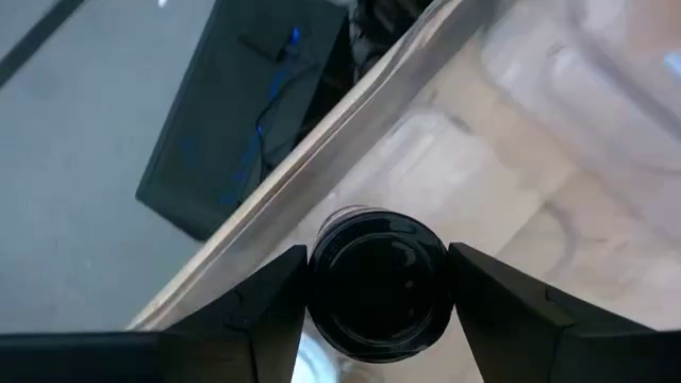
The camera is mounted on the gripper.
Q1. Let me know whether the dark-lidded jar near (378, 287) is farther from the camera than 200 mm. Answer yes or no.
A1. no

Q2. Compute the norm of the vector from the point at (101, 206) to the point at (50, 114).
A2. 363 mm

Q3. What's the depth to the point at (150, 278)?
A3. 1081 mm

